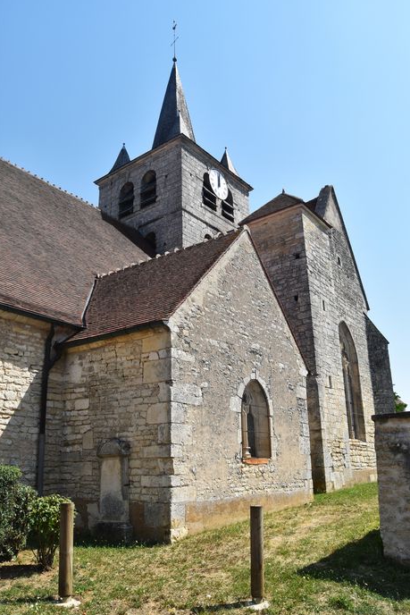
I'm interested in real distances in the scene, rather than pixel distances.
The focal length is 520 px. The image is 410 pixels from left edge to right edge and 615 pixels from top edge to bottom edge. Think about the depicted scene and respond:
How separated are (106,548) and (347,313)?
1139 cm

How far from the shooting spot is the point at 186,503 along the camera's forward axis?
25.4 feet

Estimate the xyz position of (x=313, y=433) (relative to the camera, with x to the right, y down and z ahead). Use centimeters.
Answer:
(273, 317, 1296)

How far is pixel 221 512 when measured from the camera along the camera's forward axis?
8457mm

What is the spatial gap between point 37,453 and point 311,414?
7.08 meters

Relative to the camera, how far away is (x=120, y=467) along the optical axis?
8.00 m

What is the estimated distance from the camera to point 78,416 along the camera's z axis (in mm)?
8923

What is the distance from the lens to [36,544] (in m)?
6.24

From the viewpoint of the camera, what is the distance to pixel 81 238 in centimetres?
1277

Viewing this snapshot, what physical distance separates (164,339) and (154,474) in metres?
2.03

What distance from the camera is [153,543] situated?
7375mm

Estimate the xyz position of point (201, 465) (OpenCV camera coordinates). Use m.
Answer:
(-0.06, 2.49, 8.17)

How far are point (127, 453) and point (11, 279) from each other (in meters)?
3.62

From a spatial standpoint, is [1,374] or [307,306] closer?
[1,374]

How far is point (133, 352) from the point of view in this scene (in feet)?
27.7

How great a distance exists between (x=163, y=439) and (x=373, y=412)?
11.2 meters

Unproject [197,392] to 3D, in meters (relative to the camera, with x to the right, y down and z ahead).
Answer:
(-0.12, 1.39, 8.41)

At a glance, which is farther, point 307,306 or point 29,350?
point 307,306

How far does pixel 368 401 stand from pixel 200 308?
9.68 metres

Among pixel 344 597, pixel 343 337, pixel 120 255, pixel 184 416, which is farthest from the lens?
pixel 343 337

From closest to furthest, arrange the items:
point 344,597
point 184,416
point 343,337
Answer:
point 344,597 < point 184,416 < point 343,337

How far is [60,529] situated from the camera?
530 centimetres

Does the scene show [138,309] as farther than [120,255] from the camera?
No
